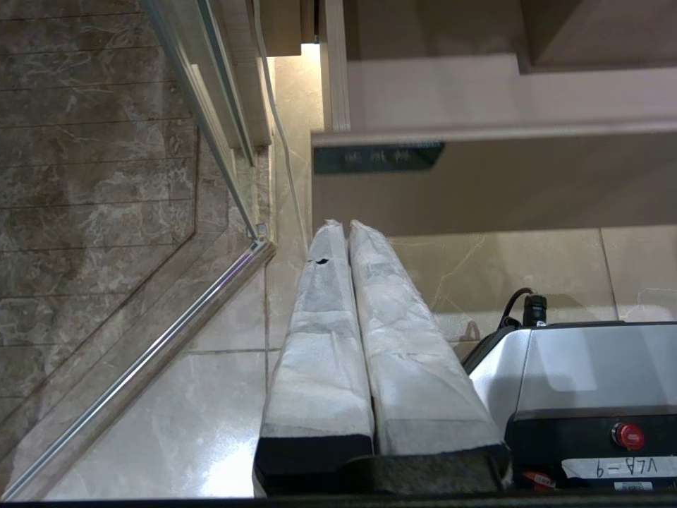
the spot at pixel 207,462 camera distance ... 63.4 centimetres
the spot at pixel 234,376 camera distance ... 67.5 centimetres
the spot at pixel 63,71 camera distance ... 79.1 centimetres
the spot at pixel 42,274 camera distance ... 66.4 centimetres
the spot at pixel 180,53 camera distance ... 29.6 centimetres
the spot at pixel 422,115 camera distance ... 53.4 centimetres
